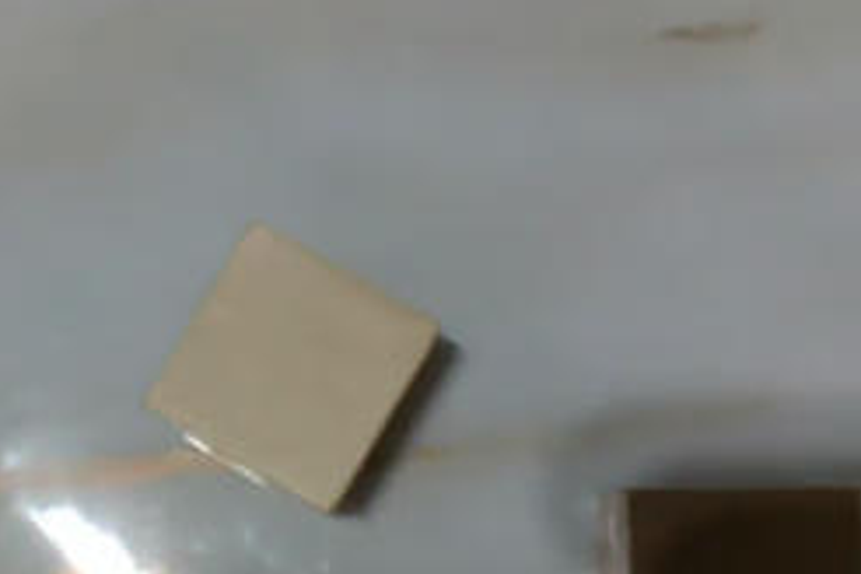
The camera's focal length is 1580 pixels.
Would the lone block go between two walls 0.044 m apart? Write 1 for yes and 0 for no.
=> 1
Along the viewing direction, how far away is the lone block (m)?
=> About 0.210 m.
